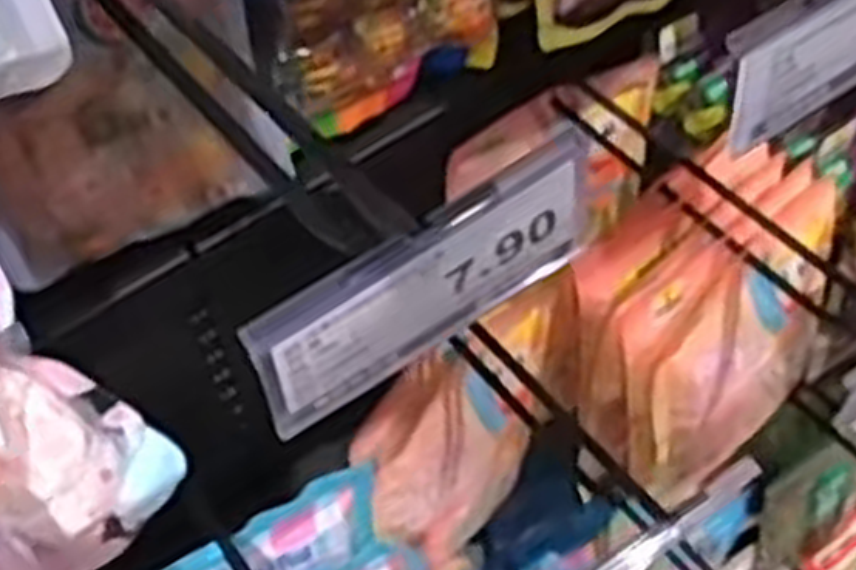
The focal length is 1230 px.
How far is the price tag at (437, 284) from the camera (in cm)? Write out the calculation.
Endpoints: (248, 361), (591, 148)
Real span ~ 10.2 cm
Span in the image = sqrt((591 - 248)**2 + (361 - 148)**2) = 404 px
Distance from the camera = focal length * real span / span in the image = 1230 * 10.2 / 404 = 31.1 cm
